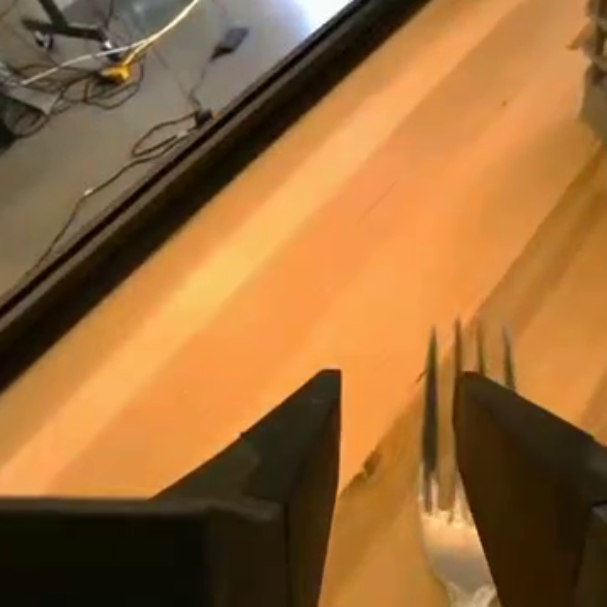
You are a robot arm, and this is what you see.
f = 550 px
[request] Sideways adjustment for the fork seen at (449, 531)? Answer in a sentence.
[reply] The side-to-side move that centers the gripper on the fork seen at (449, 531) is 2.0 cm right.
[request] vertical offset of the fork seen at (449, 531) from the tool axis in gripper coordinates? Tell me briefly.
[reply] You'd move 5.5 cm down.
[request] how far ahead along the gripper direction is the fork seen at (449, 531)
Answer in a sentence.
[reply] For the fingertips to be even with the fork seen at (449, 531), the arm must advance 2.5 cm.
